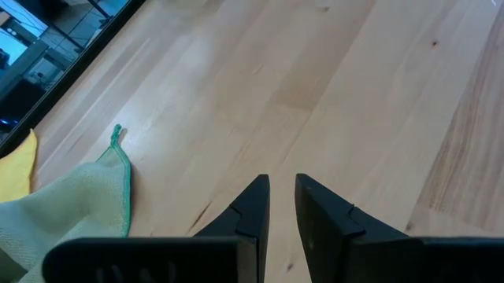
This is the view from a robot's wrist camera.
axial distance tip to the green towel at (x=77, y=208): 13cm
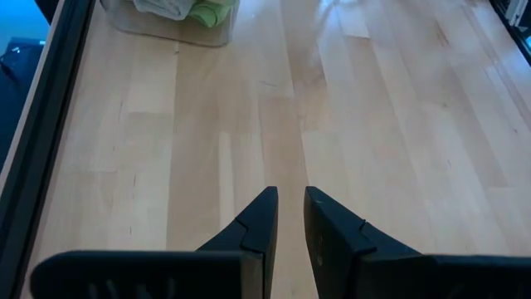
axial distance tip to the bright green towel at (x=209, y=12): 26cm
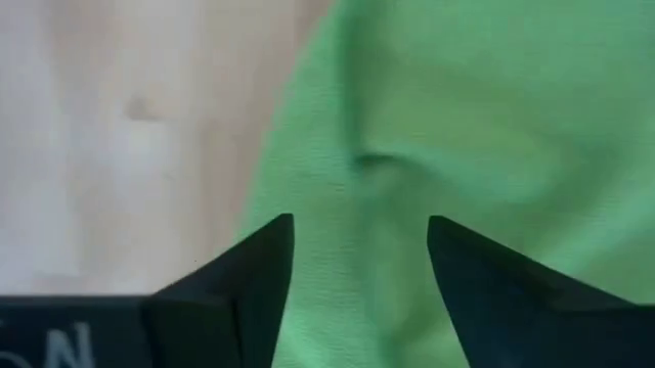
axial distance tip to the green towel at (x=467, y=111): 3cm
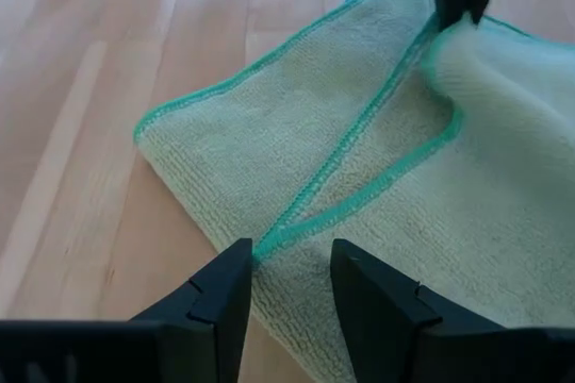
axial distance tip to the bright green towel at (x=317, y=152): 5cm
